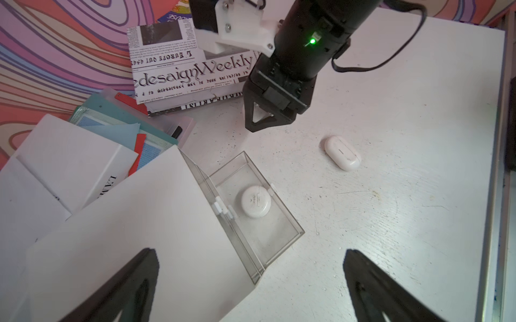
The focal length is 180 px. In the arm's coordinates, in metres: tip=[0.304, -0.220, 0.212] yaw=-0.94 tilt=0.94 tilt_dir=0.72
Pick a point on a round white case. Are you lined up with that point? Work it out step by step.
Round white case: pixel (255, 202)
Where the gripper would land if lowered straight down: (275, 256)
Offset right in the image ≈ -0.028 m
Offset up in the image ≈ 0.074 m
Image right, in the arm's axes = (cos(yaw), sin(yaw)) = (cos(-0.94), sin(-0.94)) = (0.590, -0.808)
Image up, in the arm's axes = (-sin(yaw), cos(yaw)) = (0.808, 0.590)
Move = offset right * image right + offset up * image up = -0.028 * (0.590, -0.808) + 0.074 * (0.808, 0.590) = (0.043, 0.066) m
Target = tip + move = (0.304, -0.220) + (0.043, 0.066) = (0.347, -0.154) m
Length of the move = sqrt(0.043^2 + 0.066^2) = 0.079 m
Lined up (within 0.02 m)? 0.079 >= 0.02, so no
